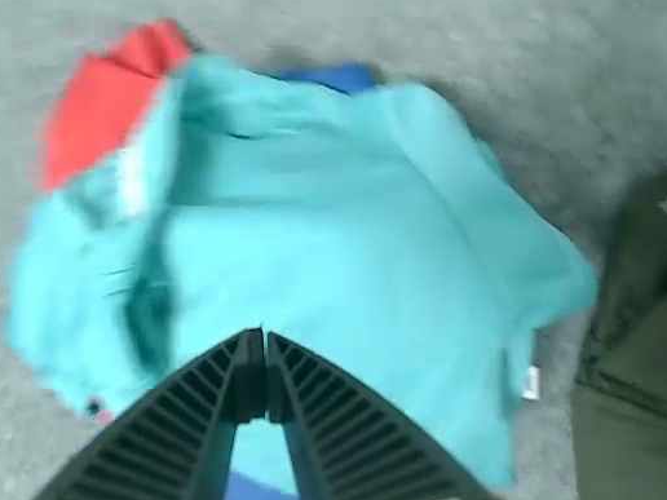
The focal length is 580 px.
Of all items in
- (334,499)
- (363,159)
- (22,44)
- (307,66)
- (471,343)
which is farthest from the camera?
(22,44)

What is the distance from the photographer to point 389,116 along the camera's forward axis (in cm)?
26.4

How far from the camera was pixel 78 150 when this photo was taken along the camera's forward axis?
30.6 centimetres

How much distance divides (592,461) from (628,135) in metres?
0.150

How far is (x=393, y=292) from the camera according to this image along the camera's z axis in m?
0.206

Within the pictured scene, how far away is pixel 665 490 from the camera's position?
26.6 cm

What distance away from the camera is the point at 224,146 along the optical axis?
25.0 cm

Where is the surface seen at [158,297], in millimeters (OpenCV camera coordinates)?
(-72, 20, 237)

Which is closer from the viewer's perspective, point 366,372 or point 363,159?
point 366,372

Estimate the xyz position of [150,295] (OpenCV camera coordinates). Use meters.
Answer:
(-0.075, 0.018, 0.234)

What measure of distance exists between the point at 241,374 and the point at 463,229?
0.380ft

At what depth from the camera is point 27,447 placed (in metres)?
0.344

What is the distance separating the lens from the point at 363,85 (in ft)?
0.928

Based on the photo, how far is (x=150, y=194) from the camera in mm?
219

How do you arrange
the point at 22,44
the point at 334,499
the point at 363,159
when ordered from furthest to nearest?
the point at 22,44 → the point at 363,159 → the point at 334,499

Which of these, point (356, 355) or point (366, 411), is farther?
point (356, 355)

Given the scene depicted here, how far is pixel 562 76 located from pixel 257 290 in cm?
18.2

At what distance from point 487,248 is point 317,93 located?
0.114 metres

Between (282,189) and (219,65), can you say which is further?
(219,65)

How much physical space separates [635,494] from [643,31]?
0.689 ft

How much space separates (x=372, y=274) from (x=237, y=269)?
0.052 m

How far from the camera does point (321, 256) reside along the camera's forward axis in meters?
0.209

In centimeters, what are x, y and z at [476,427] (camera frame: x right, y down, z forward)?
(5.0, 6.2, 20.9)
